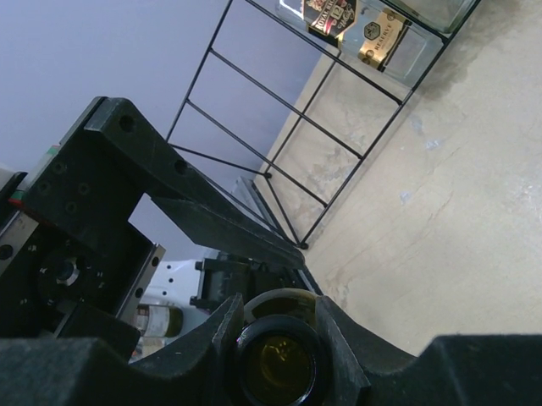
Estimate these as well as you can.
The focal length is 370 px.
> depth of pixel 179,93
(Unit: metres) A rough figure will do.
Approx. 0.67 m
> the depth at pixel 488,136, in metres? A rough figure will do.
Approx. 0.37 m
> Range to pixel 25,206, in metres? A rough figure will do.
Approx. 0.14 m
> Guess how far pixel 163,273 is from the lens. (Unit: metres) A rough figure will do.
Approx. 0.50 m
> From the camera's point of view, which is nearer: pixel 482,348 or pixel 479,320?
Pixel 482,348
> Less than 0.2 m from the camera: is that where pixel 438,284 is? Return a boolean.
False
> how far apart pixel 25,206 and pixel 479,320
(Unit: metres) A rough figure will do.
Approx. 0.37 m
